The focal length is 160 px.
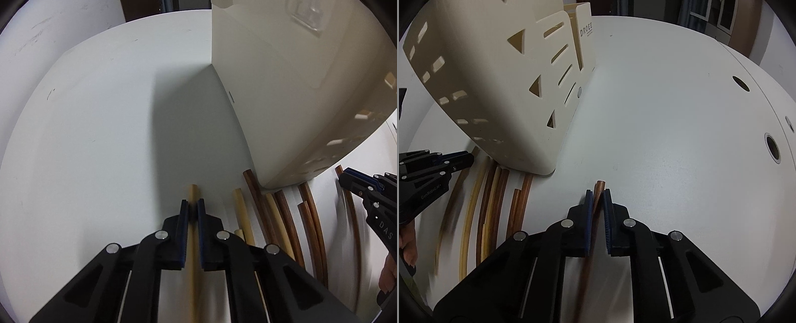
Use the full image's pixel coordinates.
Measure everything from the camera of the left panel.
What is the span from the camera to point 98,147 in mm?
151

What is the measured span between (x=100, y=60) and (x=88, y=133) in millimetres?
239

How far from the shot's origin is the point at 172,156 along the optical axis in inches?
5.69

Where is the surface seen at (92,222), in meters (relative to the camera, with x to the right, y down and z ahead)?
(-0.101, 0.057, 0.117)

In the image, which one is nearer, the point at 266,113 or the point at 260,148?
the point at 266,113

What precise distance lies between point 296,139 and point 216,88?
0.477 ft

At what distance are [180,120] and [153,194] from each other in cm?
8.2

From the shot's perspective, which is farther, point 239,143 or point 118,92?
point 118,92

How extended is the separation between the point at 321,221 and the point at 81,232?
9.56 inches

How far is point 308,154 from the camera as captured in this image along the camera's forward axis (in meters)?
0.066

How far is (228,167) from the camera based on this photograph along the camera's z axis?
0.139 meters

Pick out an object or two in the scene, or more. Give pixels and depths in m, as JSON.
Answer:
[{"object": "pale chopstick", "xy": [193, 195], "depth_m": 0.126}, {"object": "loose chopsticks", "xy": [286, 218], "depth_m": 0.116}]

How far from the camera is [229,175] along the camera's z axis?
136 mm

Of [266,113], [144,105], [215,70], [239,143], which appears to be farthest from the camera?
[215,70]

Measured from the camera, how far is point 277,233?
111 millimetres

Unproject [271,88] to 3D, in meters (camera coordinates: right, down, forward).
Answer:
(0.044, -0.043, 0.079)

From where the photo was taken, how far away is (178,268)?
0.209ft

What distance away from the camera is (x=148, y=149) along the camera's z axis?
0.148 m
